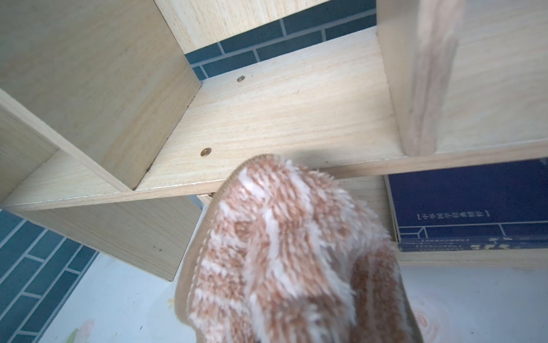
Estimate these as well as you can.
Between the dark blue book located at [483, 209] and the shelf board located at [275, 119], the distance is 19.5 cm.
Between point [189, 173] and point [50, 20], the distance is 10.8 cm.
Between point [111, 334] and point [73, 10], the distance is 47.1 cm.
